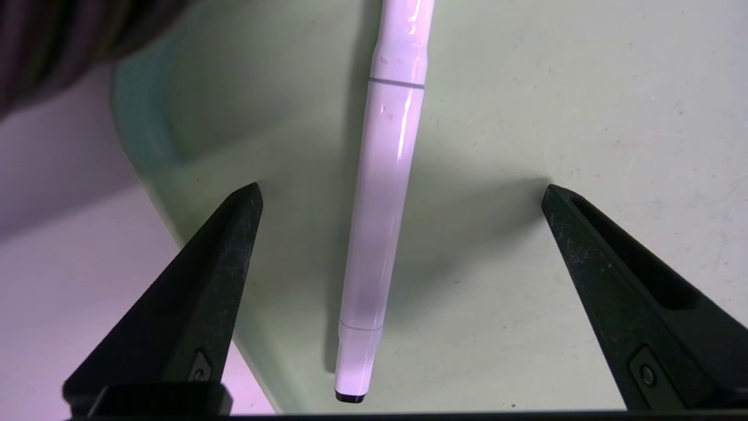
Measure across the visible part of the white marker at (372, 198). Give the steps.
Real size ≈ 1.6 cm
Edges: (354, 196), (404, 202)
Apparent size = √((404 − 354)² + (202 − 196)²) = 50 px
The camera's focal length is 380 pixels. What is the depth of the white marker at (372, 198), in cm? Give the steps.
Depth = focal length × real size ÷ apparent size = 380 × 1.6 ÷ 50 = 12.2 cm
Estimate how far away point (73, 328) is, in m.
0.153
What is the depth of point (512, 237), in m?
0.131
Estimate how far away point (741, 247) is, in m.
0.130
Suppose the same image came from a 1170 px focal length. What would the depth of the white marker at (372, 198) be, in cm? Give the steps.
Depth = focal length × real size ÷ apparent size = 1170 × 1.6 ÷ 50 = 37.4 cm
